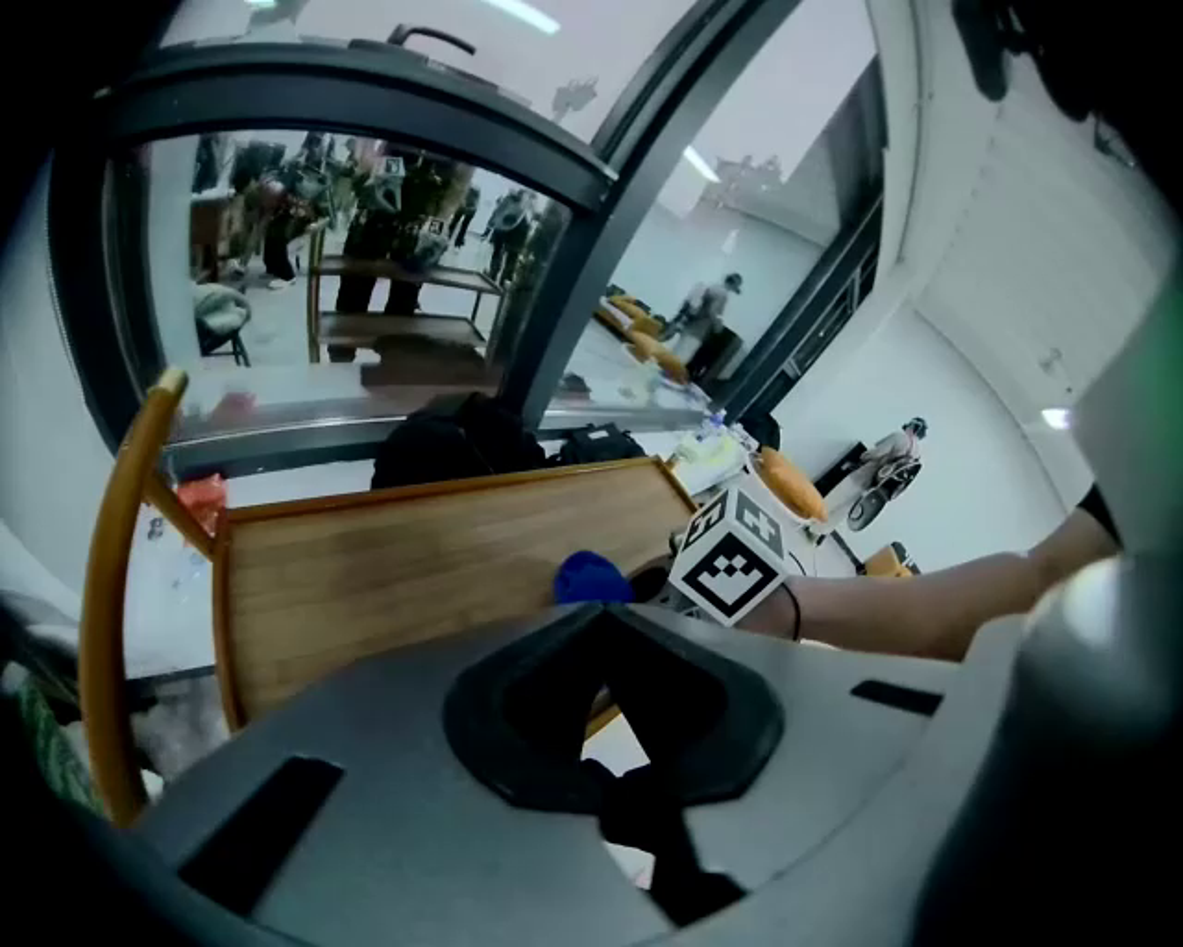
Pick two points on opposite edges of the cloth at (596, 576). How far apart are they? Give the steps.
Actual size ≈ 6.9 cm
Edges: (554, 578), (623, 576)
Size in pixels = √((623 - 554)² + (578 - 576)²) = 69 px
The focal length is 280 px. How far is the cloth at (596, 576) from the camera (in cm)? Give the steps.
Distance = focal length × actual size / size in pixels = 280 × 6.9 / 69 = 28.0 cm
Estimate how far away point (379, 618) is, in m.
0.19
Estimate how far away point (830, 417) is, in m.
2.31
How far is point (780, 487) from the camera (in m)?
1.55
